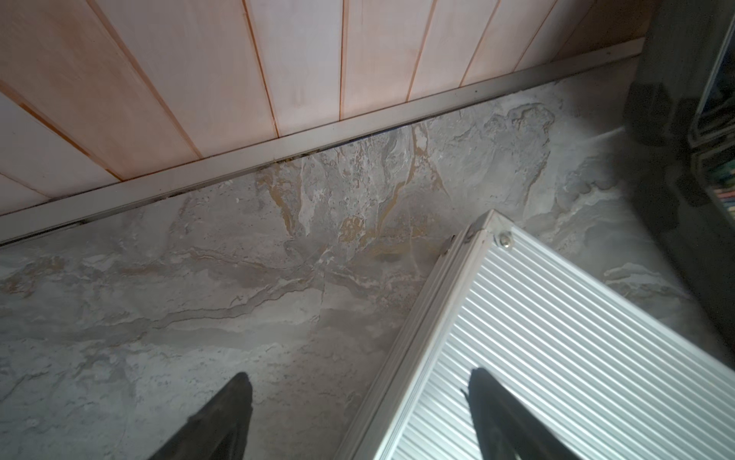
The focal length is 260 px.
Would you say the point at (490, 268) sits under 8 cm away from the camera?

no

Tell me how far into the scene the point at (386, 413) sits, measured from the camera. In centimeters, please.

~12.1 cm

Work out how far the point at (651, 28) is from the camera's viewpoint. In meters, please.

~0.201 m

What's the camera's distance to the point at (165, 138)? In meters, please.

~0.198 m

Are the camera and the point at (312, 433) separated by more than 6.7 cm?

yes

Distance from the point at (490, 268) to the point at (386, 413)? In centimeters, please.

~8.9 cm

